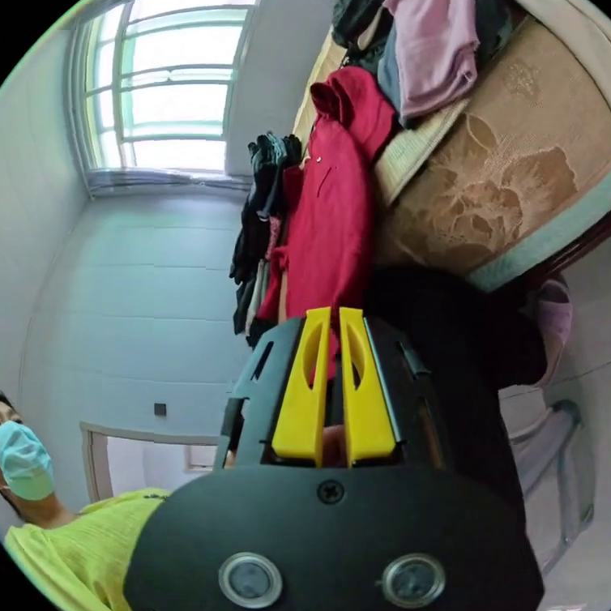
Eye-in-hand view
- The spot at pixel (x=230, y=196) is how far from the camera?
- Its depth is about 309.7 cm.
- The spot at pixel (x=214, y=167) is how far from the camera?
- Its depth is about 278.0 cm.
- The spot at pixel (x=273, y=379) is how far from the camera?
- Its depth is about 8.0 cm.
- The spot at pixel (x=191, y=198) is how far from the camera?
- Its depth is about 292.3 cm.
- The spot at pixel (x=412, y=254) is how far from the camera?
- Its depth is about 31.8 cm.
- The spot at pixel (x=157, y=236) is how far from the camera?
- Its depth is about 256.2 cm.
